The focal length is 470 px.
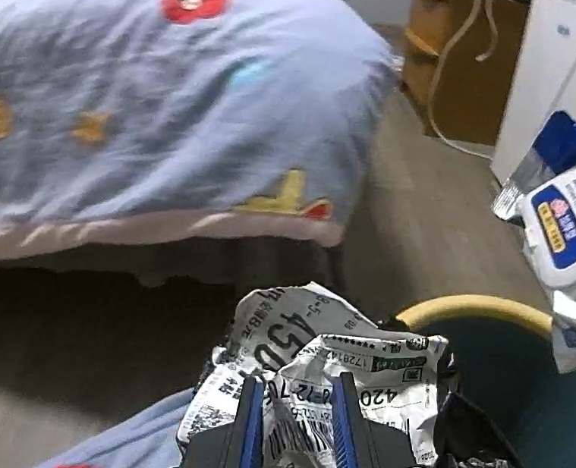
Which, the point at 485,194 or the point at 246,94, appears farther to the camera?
the point at 485,194

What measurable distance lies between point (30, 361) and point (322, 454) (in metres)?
0.671

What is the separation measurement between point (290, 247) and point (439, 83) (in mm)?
1010

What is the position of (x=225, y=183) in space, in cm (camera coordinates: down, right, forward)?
(-4.4, -5.4, 39.8)

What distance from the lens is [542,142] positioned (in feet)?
0.881

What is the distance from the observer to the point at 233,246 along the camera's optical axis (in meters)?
0.549

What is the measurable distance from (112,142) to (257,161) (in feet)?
0.565

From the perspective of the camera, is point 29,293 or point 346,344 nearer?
point 346,344

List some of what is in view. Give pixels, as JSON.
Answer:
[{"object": "crumpled shipping label", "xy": [332, 376]}]

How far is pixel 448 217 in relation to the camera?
1051mm

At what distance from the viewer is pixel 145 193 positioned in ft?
1.410

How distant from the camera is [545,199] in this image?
0.835 ft

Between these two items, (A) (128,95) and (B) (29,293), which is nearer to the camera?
(A) (128,95)

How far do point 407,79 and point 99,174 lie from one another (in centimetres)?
143.6

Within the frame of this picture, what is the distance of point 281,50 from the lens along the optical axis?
0.403 meters

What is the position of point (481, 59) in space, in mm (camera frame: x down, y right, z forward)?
(-532, 568, 1242)

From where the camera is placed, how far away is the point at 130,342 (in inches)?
27.04

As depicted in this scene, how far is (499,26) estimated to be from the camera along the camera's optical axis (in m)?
1.172
